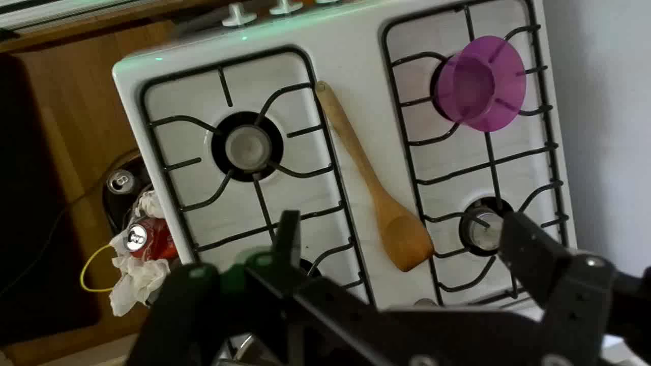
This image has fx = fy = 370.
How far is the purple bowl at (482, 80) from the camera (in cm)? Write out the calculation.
Actual size ~ 13.0 cm
Edges: (447, 116), (520, 58)
Size in the image = sqrt((520 - 447)**2 + (116 - 58)**2) = 93 px
Distance = focal length * actual size / size in the image = 370 * 13.0 / 93 = 51.7 cm
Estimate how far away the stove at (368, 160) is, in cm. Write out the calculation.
Actual size ~ 59.9 cm
Edges: (156, 190), (559, 134)
Size in the image = sqrt((559 - 156)**2 + (190 - 134)**2) = 407 px
Distance = focal length * actual size / size in the image = 370 * 59.9 / 407 = 54.5 cm
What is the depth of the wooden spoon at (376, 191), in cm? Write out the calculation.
Actual size ~ 29.7 cm
Edges: (316, 90), (419, 263)
Size in the image = sqrt((419 - 316)**2 + (263 - 90)**2) = 201 px
Distance = focal length * actual size / size in the image = 370 * 29.7 / 201 = 54.7 cm
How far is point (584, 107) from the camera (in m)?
0.605
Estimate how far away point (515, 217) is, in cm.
14.9
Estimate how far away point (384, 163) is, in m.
0.543
